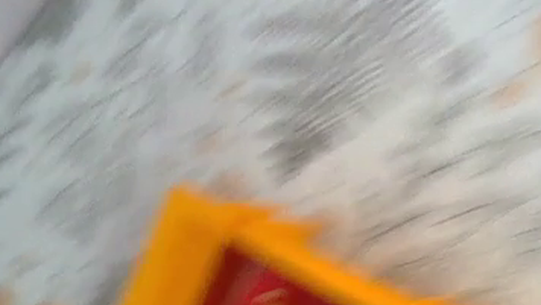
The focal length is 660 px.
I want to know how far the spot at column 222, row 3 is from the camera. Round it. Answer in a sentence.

Relative to the camera, the spot at column 222, row 3 sits at a depth of 0.37 m.

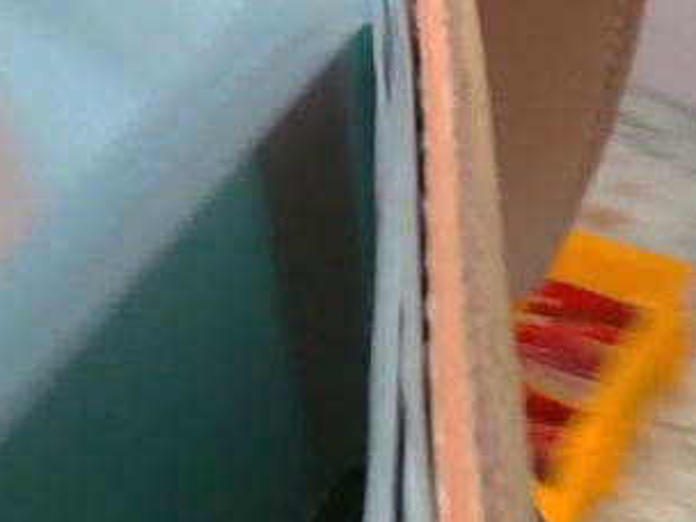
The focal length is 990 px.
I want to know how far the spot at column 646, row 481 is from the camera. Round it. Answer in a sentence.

Relative to the camera, the spot at column 646, row 481 sits at a depth of 0.58 m.

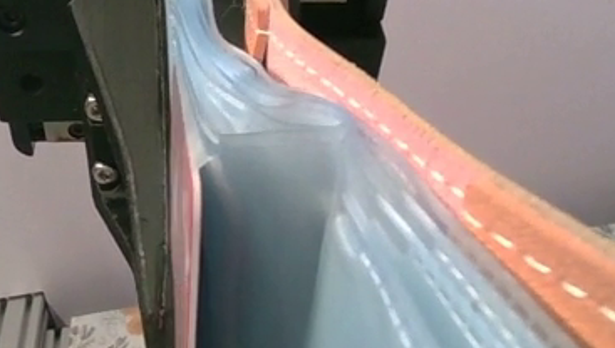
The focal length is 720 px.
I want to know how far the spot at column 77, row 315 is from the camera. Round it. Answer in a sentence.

Relative to the camera, the spot at column 77, row 315 sits at a depth of 0.79 m.

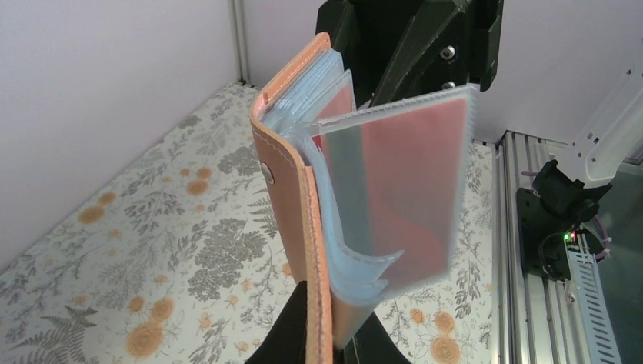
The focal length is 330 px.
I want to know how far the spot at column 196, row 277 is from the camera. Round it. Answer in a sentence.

Relative to the camera, the spot at column 196, row 277 sits at a depth of 0.51 m.

